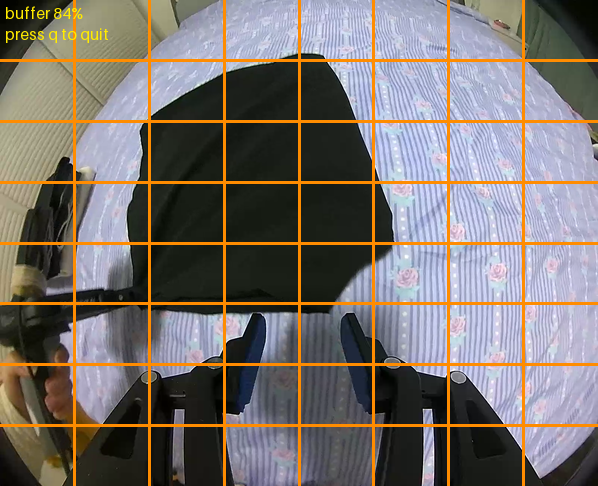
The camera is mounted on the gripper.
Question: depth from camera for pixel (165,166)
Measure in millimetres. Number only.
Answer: 205

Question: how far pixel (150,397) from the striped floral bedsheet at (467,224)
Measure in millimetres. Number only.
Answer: 237

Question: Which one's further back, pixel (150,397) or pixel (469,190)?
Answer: pixel (469,190)

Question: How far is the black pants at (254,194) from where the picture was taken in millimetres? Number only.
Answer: 174

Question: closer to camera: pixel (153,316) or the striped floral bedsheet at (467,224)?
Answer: striped floral bedsheet at (467,224)

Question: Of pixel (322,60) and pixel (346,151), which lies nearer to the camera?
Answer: pixel (346,151)

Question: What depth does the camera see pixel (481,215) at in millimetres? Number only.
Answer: 163

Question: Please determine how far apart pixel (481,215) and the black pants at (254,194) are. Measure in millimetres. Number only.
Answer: 203

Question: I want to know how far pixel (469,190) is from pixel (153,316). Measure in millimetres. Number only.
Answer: 341

